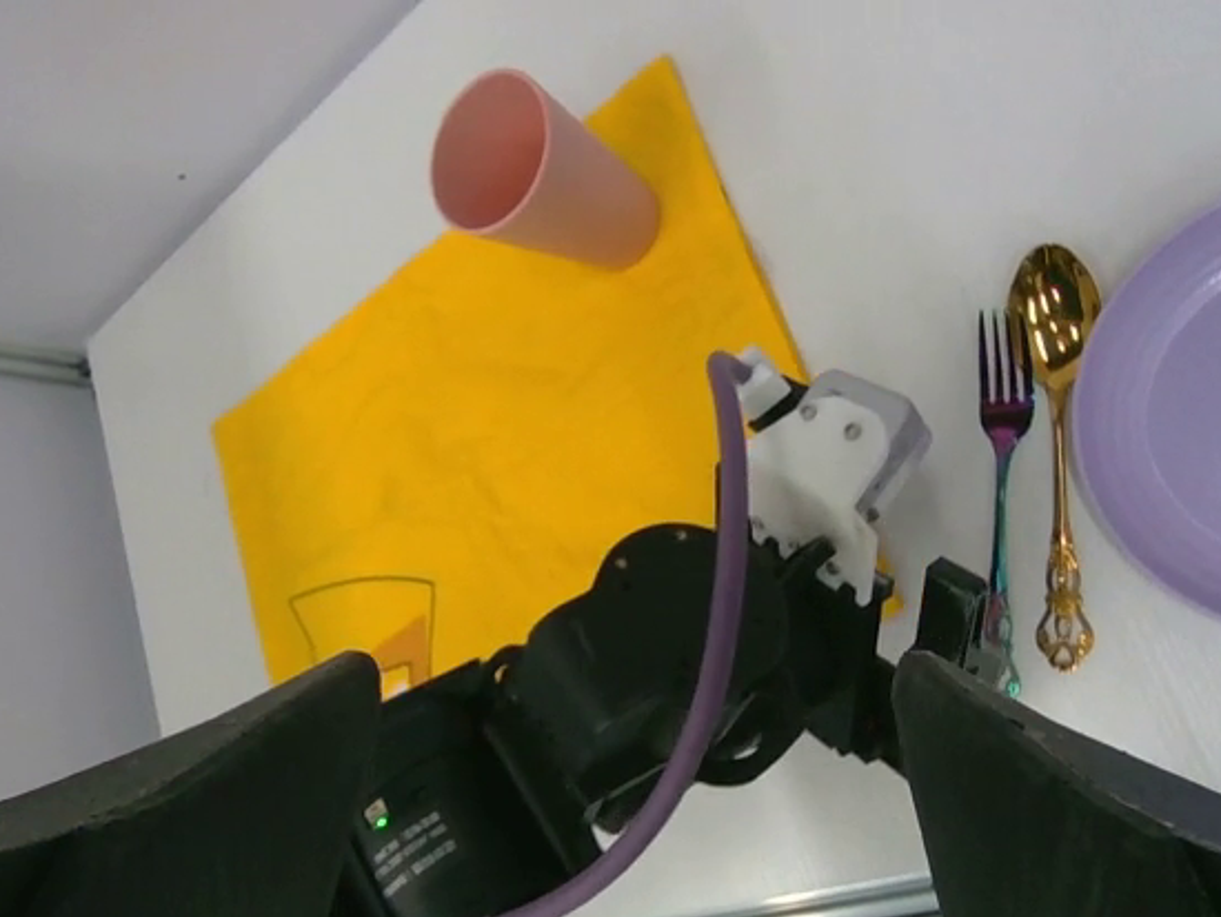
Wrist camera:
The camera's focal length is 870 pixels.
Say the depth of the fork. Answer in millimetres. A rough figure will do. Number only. 438
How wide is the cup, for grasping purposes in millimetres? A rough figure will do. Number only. 78
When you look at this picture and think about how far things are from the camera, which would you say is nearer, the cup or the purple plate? purple plate
